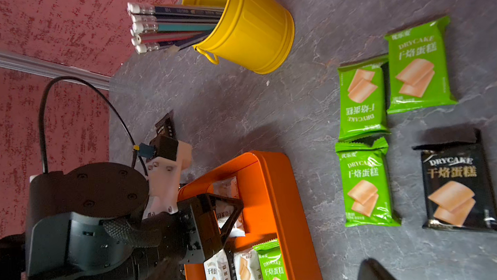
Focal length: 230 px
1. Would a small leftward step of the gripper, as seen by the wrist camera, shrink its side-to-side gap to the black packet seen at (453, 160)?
no
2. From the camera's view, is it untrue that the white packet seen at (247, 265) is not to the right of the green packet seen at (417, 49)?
no
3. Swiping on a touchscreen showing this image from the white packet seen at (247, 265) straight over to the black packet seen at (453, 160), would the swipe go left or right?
right
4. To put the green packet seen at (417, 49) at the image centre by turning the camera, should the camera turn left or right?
right
